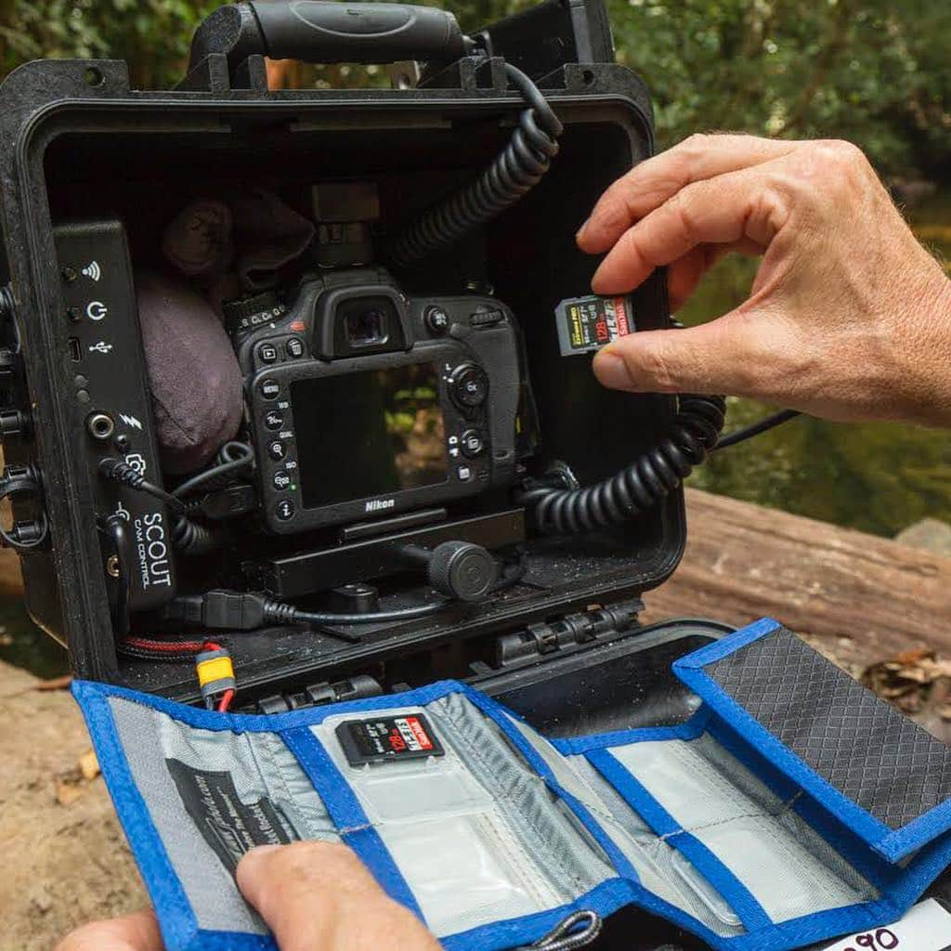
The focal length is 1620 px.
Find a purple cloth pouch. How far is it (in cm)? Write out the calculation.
Position in the image: (188, 371)
Endpoints: (168, 277), (204, 463)
Size in the image = √((204 − 168)² + (463 − 277)²) = 189 px
Physical size ≈ 8.3 cm
Depth = focal length × physical size / size in the image = 1620 × 8.3 / 189 = 71.1 cm
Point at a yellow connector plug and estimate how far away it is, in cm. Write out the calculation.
Position in the image: (214, 673)
Endpoints: (213, 704), (214, 646)
Size in the image = √((214 − 213)² + (704 − 646)²) = 58 px
Physical size ≈ 2.4 cm
Depth = focal length × physical size / size in the image = 1620 × 2.4 / 58 = 67.0 cm
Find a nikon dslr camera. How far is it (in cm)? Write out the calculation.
Position in the image: (378, 398)
Endpoints: (246, 398), (528, 398)
Size in the image = 528 − 246 = 282 px
Physical size ≈ 13.1 cm
Depth = focal length × physical size / size in the image = 1620 × 13.1 / 282 = 75.3 cm
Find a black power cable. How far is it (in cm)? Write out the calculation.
Position in the image: (490, 183)
Endpoints: (403, 267), (553, 110)
Size in the image = √((553 − 403)² + (267 − 110)²) = 217 px
Physical size ≈ 9.8 cm
Depth = focal length × physical size / size in the image = 1620 × 9.8 / 217 = 73.2 cm
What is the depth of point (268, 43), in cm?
66.7
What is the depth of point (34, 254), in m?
0.621
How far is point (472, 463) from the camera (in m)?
0.789
